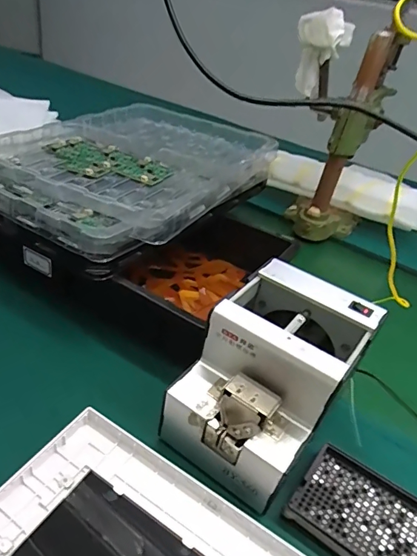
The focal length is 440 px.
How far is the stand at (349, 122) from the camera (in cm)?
76.1
